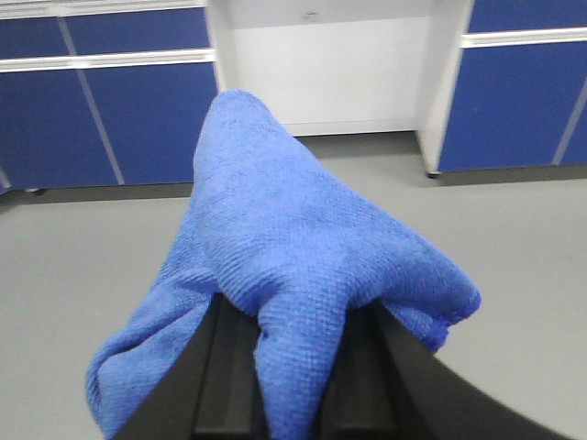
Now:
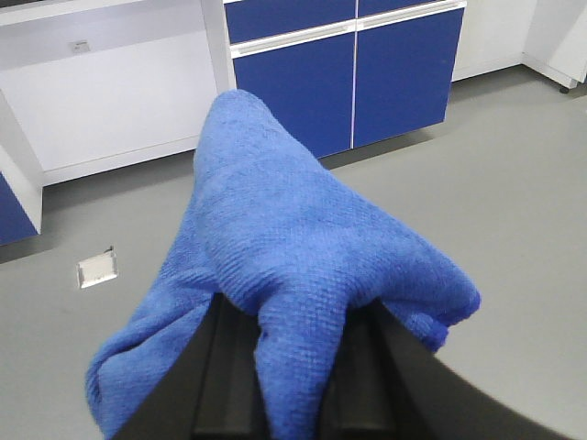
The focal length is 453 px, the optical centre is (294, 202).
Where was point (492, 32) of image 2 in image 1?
out of view
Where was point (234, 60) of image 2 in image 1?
[463, 51]
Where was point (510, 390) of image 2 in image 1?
out of view
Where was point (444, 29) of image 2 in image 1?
out of view
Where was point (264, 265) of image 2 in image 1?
moved
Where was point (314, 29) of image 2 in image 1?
[560, 31]
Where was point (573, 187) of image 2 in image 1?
out of view
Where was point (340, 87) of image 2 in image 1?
[568, 97]
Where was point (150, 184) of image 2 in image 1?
[333, 157]
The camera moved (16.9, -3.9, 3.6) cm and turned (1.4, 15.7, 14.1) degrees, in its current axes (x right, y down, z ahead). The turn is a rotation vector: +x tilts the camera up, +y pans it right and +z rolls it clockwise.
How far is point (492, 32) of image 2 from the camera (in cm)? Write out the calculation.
Match in image 1: out of view, so can't triangulate
Depth by eye ≈ 202.0 cm
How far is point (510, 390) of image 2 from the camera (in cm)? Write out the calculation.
Match in image 1: out of view, so can't triangulate
Depth by eye ≈ 103.7 cm
